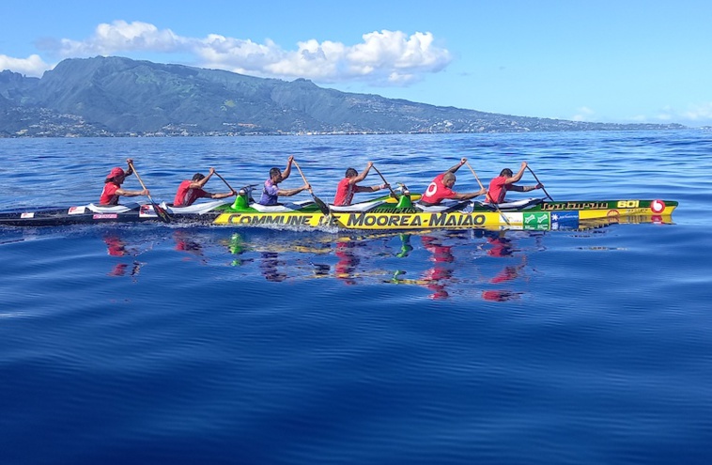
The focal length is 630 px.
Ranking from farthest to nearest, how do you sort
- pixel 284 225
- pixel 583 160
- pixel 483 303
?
1. pixel 583 160
2. pixel 284 225
3. pixel 483 303

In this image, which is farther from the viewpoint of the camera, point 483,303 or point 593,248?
point 593,248

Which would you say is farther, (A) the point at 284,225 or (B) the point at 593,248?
(A) the point at 284,225

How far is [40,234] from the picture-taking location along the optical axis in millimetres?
18609

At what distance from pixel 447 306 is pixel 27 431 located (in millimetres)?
6577

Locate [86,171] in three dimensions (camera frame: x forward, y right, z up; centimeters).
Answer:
(4600, -1977, 448)

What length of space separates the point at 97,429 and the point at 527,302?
7.27 meters

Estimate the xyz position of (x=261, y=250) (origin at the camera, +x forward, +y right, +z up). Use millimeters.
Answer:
(16109, -2428, -459)

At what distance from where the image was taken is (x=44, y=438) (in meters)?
6.27

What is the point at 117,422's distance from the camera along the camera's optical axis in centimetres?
660

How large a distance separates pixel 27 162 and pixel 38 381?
5566cm

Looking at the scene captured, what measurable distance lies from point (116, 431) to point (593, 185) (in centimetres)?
2881

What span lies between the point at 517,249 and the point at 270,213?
24.7ft

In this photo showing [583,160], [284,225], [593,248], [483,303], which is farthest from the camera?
[583,160]

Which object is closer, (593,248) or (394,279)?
(394,279)

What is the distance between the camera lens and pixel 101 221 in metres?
19.5

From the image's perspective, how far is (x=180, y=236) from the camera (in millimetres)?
18094

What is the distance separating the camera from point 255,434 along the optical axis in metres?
6.32

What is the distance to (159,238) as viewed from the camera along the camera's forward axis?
703 inches

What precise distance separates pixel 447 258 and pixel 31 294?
882cm

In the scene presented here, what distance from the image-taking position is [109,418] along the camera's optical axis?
669cm

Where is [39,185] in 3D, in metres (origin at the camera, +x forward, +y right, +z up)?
(34.94, -17.63, 2.62)

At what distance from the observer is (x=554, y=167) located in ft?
145
